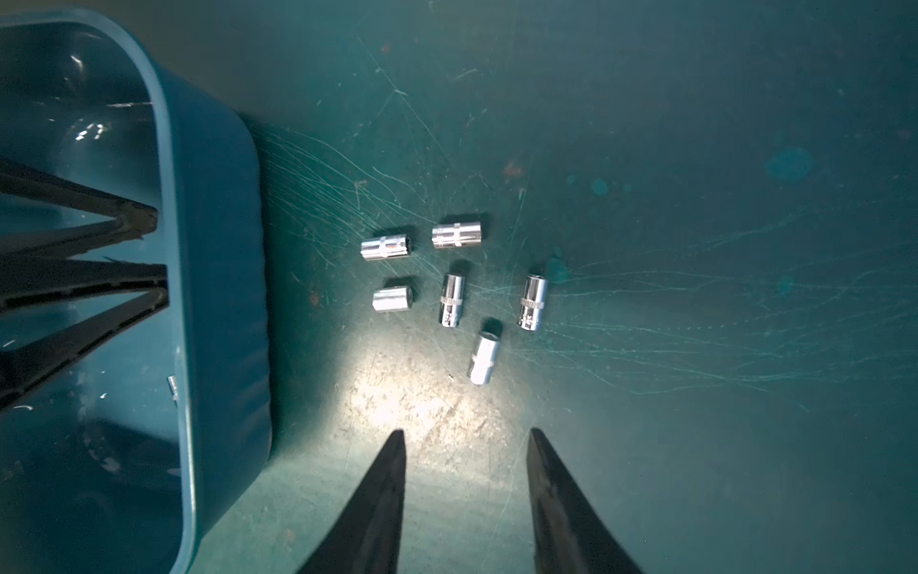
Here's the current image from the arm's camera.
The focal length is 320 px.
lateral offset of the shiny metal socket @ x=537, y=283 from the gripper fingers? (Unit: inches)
right by 1.6in
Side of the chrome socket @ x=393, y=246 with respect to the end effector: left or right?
left
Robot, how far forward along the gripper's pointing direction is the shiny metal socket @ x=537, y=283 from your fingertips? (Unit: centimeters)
roughly 8.4cm
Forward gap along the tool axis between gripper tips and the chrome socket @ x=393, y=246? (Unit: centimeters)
roughly 10.1cm
